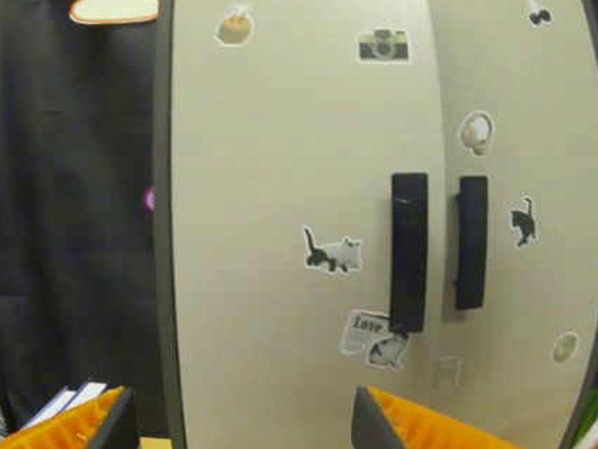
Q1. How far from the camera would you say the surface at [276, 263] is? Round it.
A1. About 41 cm.

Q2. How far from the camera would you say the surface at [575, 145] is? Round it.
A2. About 42 cm.

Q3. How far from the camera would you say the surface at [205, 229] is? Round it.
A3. About 41 cm.

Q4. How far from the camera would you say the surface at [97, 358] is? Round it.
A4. About 78 cm.

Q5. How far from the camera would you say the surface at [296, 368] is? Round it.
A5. About 41 cm.

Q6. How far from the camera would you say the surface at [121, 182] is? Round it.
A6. About 75 cm.

